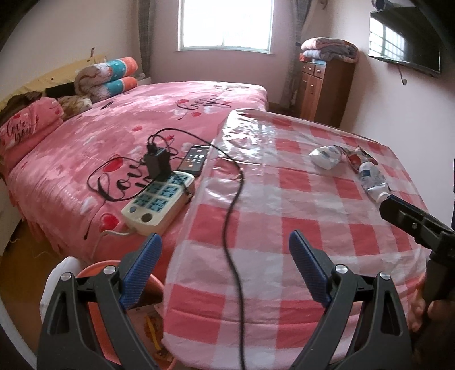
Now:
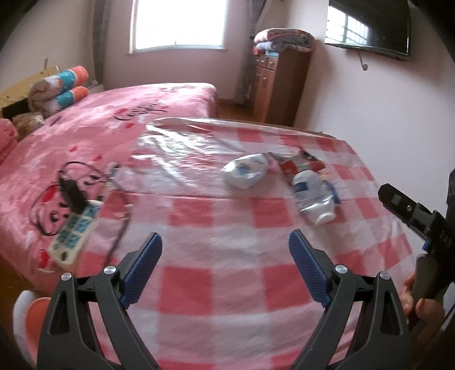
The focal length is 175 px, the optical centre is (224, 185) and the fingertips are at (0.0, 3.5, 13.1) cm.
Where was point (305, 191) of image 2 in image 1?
[368, 177]
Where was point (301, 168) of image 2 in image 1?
[364, 161]
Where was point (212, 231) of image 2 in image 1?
[312, 195]
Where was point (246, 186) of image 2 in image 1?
[329, 167]
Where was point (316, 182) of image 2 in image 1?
[375, 171]
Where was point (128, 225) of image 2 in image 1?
[244, 185]
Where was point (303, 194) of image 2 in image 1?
[367, 179]
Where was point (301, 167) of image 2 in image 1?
[363, 160]
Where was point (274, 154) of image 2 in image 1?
[344, 148]
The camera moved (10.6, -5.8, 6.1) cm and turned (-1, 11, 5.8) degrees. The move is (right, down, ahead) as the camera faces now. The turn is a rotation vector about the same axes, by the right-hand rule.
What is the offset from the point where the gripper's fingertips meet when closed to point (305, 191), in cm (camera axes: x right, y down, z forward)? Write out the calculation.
In image 1: (368, 177)
Lens distortion: too large to triangulate
Depth ≈ 25.6 cm
Right of the camera ≈ 12.9 cm
Down from the camera ≈ 0.9 cm
From the fingertips = (right, down, depth) - fingertips = (12.9, 0.9, 25.6) - (0.0, 3.5, 13.1) = (12.9, -2.6, 12.5) cm
Between the fingers? no
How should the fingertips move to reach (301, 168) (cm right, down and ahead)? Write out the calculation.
In image 1: (364, 161)
Lens distortion: too large to triangulate
Depth ≈ 29.8 cm
Right of the camera ≈ 14.2 cm
Down from the camera ≈ -3.1 cm
From the fingertips = (right, down, depth) - fingertips = (14.2, -3.1, 29.8) - (0.0, 3.5, 13.1) = (14.2, -6.6, 16.7) cm
Between the fingers? no
